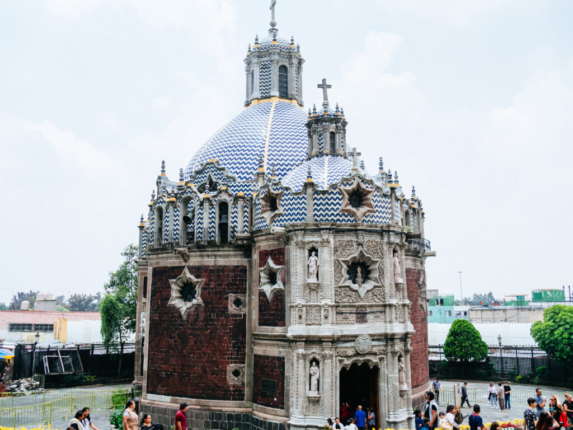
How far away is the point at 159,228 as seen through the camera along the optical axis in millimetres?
25375

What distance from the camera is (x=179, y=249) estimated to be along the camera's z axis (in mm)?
23203

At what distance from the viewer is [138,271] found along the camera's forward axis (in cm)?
2919

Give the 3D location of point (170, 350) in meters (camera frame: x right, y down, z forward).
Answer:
(-5.08, 5.97, 23.34)

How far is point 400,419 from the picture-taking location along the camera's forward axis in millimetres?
20516

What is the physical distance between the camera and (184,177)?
27.9 meters

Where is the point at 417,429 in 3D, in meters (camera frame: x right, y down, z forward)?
(3.75, 6.14, 15.18)

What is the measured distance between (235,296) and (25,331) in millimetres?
47637

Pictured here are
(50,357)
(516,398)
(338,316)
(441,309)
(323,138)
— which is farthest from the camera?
(441,309)

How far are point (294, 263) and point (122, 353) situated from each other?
2247 centimetres

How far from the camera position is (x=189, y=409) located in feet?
73.3

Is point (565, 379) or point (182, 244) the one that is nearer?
point (182, 244)

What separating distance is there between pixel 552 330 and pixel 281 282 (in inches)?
870

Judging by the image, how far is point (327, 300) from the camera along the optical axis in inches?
793

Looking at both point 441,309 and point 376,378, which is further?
point 441,309

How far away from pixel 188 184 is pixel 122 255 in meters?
20.8

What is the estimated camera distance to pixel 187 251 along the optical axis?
2333 cm

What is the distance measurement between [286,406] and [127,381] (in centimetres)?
2108

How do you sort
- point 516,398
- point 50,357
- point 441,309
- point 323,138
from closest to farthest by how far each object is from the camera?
point 323,138 → point 516,398 → point 50,357 → point 441,309

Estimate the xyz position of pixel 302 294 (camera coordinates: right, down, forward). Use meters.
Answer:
(0.61, 3.06, 20.34)

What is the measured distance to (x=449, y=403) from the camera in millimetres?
28078

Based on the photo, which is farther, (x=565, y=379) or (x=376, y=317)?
(x=565, y=379)

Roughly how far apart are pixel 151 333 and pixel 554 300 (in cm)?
6490
